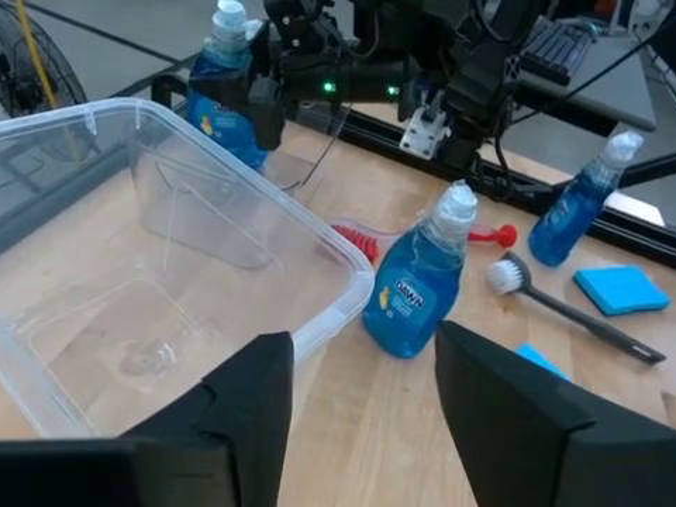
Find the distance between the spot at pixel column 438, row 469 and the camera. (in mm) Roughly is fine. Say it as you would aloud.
Three hundred fifty-two millimetres.

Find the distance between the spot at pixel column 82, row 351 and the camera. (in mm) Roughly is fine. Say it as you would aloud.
Three hundred forty-five millimetres.

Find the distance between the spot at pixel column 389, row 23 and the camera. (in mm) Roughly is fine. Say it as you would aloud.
Three hundred seventy-four millimetres.

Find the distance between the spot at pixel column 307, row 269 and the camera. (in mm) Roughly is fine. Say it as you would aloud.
Three hundred thirteen millimetres.

